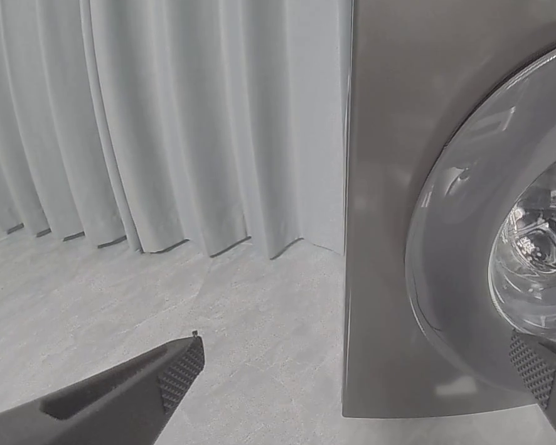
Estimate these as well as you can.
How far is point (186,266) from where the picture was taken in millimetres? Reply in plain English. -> Depth: 1030 millimeters.
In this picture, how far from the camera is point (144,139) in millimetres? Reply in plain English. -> Roughly 897 millimeters from the viewpoint.
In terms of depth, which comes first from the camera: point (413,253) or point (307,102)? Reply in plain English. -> Point (413,253) is closer.
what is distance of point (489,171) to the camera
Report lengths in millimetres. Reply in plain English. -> The depth is 236 millimeters.
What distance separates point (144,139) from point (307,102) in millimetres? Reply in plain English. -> Somewhere around 472 millimeters.
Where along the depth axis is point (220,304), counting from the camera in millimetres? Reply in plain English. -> About 886 millimeters.
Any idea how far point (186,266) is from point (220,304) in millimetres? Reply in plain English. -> Best guess: 210 millimeters.
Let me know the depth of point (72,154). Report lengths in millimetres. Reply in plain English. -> Its depth is about 932 millimeters.
